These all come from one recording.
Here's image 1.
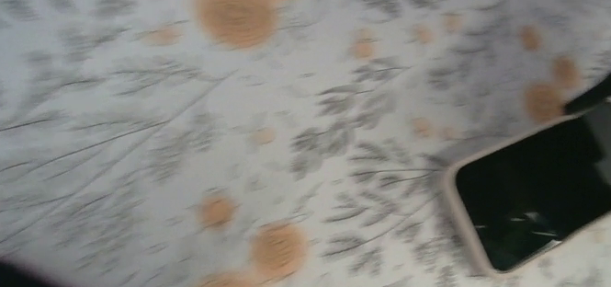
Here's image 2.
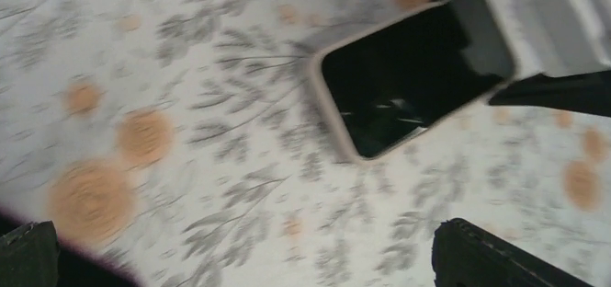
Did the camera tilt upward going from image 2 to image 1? yes
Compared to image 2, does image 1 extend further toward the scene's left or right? left
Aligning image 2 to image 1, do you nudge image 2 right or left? right
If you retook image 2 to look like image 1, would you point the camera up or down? up
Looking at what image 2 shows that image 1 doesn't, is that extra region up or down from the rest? down
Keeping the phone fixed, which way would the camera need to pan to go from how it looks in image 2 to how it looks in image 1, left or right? left
